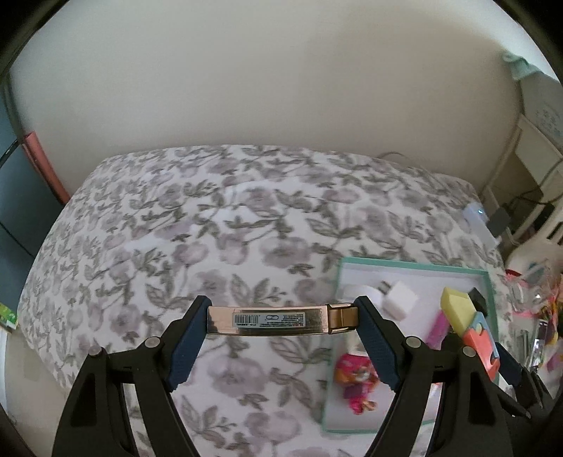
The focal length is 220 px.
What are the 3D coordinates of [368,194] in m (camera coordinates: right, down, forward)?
(0.173, -0.093, 0.393)

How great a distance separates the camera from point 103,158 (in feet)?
2.053

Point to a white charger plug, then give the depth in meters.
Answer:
[398, 298], 0.248 meters

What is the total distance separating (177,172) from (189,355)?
1.654 feet

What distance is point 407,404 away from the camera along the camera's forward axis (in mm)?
40

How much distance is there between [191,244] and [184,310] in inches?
4.59

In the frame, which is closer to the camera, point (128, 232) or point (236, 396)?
point (236, 396)

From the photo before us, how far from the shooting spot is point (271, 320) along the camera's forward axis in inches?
4.04

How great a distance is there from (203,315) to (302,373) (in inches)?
7.77

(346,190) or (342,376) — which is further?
(346,190)

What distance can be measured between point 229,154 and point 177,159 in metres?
0.155

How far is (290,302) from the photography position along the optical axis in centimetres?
28.7

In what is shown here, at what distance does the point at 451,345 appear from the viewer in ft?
0.364

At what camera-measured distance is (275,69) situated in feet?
1.205

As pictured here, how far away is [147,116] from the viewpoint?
48.7cm

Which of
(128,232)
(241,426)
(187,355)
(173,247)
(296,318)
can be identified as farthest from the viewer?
(128,232)

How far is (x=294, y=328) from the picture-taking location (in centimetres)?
10.1

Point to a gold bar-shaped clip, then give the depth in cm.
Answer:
(278, 319), 10.3 cm

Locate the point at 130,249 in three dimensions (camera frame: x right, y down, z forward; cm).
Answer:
(-28.7, 1.6, 34.3)
